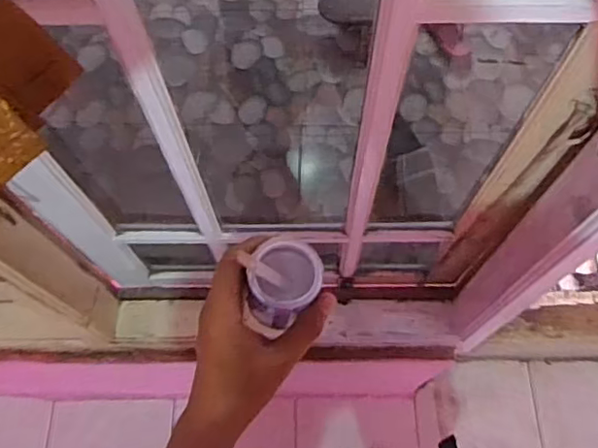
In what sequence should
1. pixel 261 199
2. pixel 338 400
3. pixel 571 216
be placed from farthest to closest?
pixel 338 400 > pixel 261 199 > pixel 571 216

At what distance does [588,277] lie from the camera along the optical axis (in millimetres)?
1278

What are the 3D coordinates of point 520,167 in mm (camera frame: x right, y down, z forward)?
(242, -62, 627)

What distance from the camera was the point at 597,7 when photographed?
15.68 inches

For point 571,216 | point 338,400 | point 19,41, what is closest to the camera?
point 19,41

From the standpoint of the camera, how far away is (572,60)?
455 mm

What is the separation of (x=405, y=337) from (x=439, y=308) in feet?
0.27

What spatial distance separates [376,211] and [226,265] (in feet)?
3.01

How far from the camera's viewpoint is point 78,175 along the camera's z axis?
4.925 feet

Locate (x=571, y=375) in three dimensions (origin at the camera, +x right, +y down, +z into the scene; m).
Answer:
(0.756, 0.420, 1.637)

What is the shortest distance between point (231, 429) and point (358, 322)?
2.142ft

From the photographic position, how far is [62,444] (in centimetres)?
162.9

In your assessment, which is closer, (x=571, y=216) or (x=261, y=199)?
(x=571, y=216)

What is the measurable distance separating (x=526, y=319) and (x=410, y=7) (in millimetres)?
1060

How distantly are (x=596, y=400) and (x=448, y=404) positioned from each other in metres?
0.41

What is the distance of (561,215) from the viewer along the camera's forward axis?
620mm

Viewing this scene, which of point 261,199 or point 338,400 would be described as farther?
point 338,400

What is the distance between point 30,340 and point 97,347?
0.15 m

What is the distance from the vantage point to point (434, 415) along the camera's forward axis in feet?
5.10

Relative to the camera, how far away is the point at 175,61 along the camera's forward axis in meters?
1.56

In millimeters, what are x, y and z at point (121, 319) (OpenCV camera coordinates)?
(-328, 176, 1106)

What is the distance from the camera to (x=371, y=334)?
108.2cm

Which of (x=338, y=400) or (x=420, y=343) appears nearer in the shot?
(x=420, y=343)
